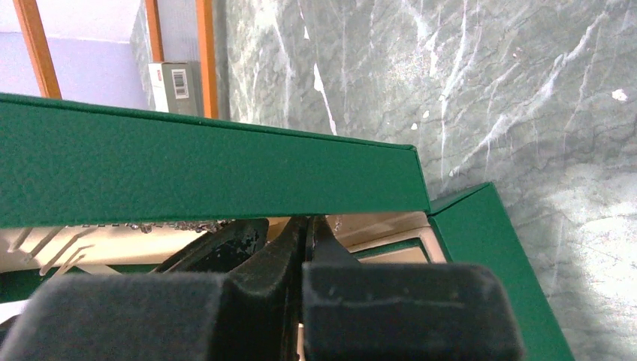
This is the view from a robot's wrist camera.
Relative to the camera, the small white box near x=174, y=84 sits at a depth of 37.2 centimeters.
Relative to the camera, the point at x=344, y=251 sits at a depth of 9.4 centimeters.
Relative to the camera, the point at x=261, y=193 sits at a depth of 9.5 centimeters.
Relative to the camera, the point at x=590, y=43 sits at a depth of 12.8 centimeters.
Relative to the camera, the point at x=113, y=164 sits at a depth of 7.7 centimeters.
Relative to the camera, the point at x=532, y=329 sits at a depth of 14.7 centimeters.
